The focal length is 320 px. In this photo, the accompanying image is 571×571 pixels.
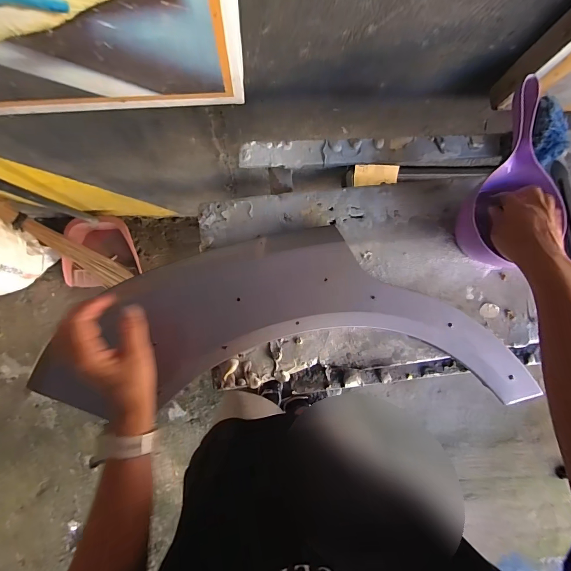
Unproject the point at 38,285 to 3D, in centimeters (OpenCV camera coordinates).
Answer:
(-104.1, 0.1, 136.2)

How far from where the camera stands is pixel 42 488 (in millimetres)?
1296

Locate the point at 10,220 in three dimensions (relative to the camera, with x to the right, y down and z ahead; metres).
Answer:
(-0.953, -0.224, 1.117)

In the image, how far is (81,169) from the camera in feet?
3.180

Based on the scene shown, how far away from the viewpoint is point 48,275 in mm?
1368

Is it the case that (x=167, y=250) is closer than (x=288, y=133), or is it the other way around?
(x=288, y=133)

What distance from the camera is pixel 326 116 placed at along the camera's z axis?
750 millimetres

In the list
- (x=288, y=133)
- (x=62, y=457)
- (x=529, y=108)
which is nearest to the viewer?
(x=529, y=108)

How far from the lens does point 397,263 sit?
57.8 cm

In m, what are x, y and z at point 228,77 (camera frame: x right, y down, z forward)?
(-0.095, -0.349, 0.542)

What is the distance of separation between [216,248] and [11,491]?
150.5 centimetres

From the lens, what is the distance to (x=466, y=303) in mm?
574

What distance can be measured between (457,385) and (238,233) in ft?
4.530

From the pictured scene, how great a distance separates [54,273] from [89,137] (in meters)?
0.846

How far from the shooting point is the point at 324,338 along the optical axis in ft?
1.823

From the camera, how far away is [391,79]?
64.0cm

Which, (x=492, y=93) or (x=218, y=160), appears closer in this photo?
(x=492, y=93)

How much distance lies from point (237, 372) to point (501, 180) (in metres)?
0.538

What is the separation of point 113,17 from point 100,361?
44.0 centimetres

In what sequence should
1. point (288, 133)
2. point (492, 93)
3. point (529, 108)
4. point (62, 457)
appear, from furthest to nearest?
point (62, 457) → point (288, 133) → point (492, 93) → point (529, 108)

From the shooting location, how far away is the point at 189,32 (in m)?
0.450

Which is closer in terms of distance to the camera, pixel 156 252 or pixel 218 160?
pixel 218 160

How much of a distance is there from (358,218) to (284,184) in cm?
15.3
